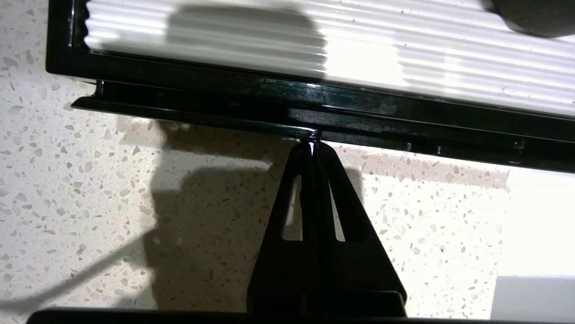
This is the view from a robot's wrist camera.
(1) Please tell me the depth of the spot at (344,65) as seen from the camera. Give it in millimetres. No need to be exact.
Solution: Close to 90 millimetres.
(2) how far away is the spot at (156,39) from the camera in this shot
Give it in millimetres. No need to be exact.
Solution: The depth is 88 millimetres.
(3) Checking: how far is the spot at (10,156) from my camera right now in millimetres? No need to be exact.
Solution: Approximately 150 millimetres.
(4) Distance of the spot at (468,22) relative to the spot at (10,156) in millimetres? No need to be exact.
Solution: About 214 millimetres, straight-line.
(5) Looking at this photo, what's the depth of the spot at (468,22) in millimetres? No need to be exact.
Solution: 92 millimetres or so.
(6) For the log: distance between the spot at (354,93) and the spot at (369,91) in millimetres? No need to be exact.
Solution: Around 5 millimetres.
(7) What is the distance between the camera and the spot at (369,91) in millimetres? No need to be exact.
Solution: That's 91 millimetres.
